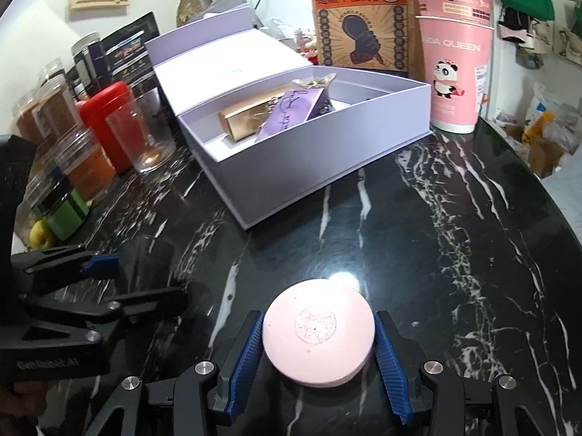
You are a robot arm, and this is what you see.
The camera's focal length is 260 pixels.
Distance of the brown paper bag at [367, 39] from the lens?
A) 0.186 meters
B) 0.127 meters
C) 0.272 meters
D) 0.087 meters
C
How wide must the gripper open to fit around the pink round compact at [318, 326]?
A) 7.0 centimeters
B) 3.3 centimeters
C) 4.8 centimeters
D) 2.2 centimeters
C
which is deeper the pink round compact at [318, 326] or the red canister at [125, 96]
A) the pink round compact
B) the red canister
B
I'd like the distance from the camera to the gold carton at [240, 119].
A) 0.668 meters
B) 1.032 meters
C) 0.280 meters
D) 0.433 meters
C
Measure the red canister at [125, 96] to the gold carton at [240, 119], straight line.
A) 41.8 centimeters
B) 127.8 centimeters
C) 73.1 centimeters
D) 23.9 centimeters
D
